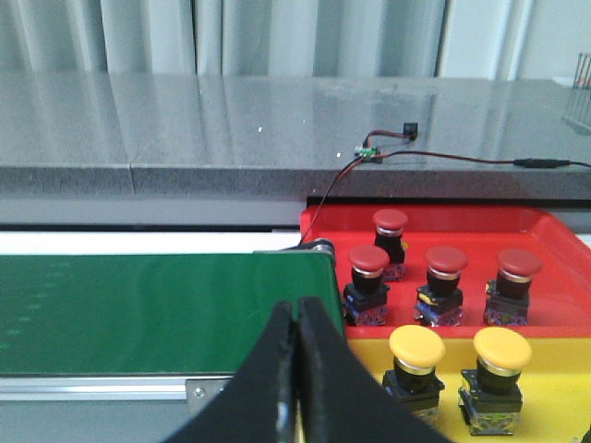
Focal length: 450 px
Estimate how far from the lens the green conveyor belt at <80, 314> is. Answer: 14.1 in
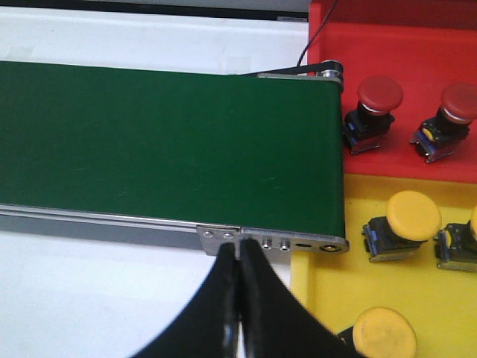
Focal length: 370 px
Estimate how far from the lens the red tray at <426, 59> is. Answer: 17.6 in
